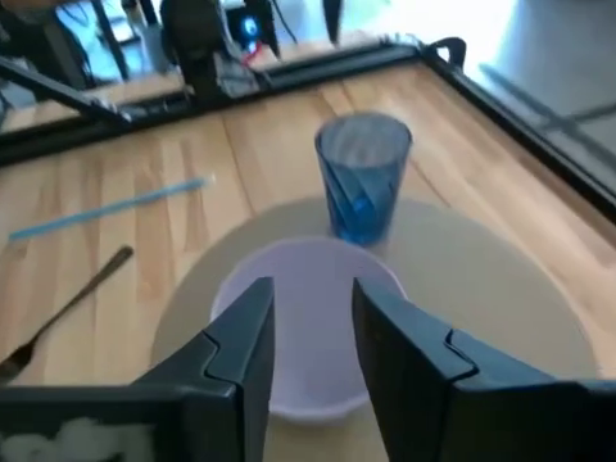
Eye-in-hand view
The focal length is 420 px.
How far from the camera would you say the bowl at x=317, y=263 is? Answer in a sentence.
It's roughly 14.8 inches from the lens.
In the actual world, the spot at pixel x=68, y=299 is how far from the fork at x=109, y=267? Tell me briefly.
Around 2.1 inches.
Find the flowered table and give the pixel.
I can't spot any flowered table.
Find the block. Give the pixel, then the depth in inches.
I can't find the block in this picture.
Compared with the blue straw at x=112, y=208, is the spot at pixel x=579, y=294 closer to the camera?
Yes
